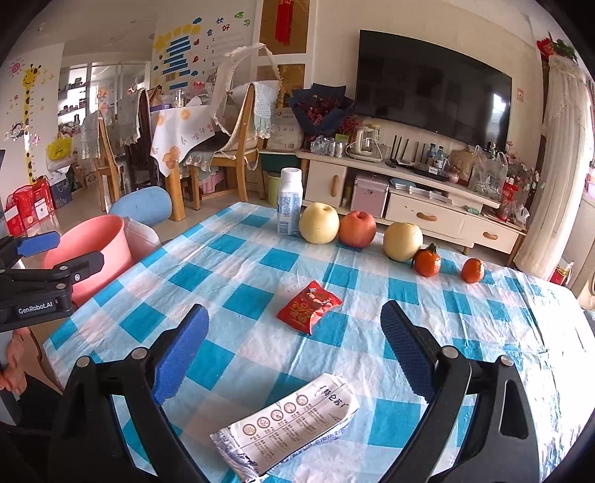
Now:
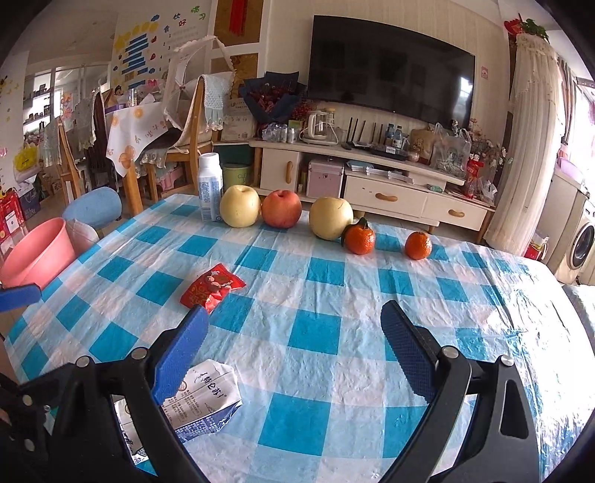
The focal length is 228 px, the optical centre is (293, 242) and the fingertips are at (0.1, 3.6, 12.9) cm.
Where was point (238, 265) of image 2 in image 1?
[326, 282]
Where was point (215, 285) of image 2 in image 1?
[317, 302]
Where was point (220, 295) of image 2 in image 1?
[323, 312]
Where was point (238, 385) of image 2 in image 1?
[354, 394]
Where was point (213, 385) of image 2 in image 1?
[334, 397]
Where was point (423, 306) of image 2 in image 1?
[479, 324]
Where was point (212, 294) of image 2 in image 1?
[316, 311]
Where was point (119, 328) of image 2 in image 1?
[210, 343]
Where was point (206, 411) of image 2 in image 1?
[333, 421]
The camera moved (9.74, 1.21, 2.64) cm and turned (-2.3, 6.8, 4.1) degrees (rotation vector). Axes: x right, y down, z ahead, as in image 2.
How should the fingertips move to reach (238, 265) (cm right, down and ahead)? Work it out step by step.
In image 1: (326, 282)
Lens distortion: small
With the camera's turn undone = (326, 282) rotated by (2.3, -6.8, -4.1) degrees = (301, 271)
Shift in x = 301 - 238 = 63 px
Pixels from centre = 301 - 293 = 8 px
Depth = (focal length * move right - pixels from centre * move ahead) / shift = (228 * 9.74 - 8 * 2.64) / 63 = (2220.72 - 21.12) / 63 = 2199.6 / 63 = 34.9 cm
Right of the camera ≈ -8.7 cm
Down from the camera ≈ 3.6 cm
From the fingertips = (right, down, depth) - fingertips = (-8.7, 3.6, 34.9) - (0.1, 3.6, 12.9) = (-8.8, 0.0, 22.0) cm
Is that point where the fingertips would close? no
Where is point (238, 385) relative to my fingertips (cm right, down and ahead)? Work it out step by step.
In image 1: (354, 394)
Lens distortion: too large to triangulate
Estimated depth ≈ 18.5 cm
Right of the camera ≈ -5.4 cm
Down from the camera ≈ 13.8 cm
From the fingertips = (right, down, depth) - fingertips = (-5.4, 13.8, 18.5) - (0.1, 3.6, 12.9) = (-5.5, 10.2, 5.6) cm
Is that point where the fingertips would close? no
